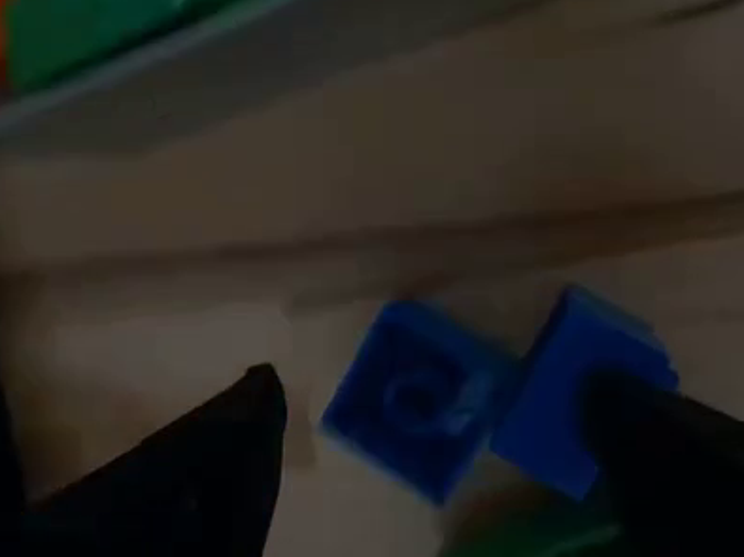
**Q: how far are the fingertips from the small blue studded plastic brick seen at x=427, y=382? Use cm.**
0.5 centimetres.

